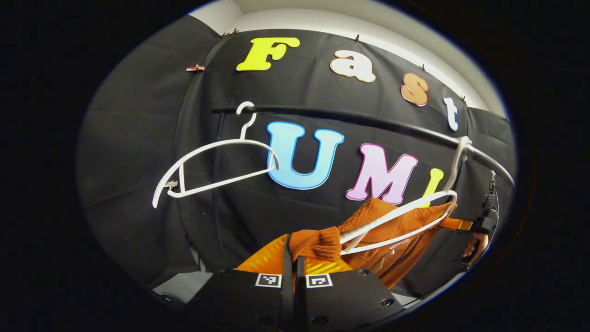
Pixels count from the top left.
Point column 355, row 158 sits 586 millimetres from the camera.
In this image, the depth of point column 296, row 168 is roughly 620 millimetres.
Of point column 377, row 183 and point column 190, row 261, the one sitting further away is point column 190, row 261.
The estimated depth of point column 330, row 83 from the camera is 533 millimetres.
